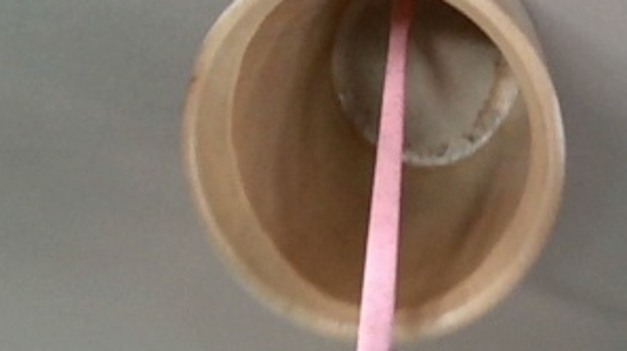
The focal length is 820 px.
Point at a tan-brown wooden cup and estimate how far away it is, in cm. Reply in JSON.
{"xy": [278, 129], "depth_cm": 22.2}
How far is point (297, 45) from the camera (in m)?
0.23
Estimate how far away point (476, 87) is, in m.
0.28
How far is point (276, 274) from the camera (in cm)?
18.5
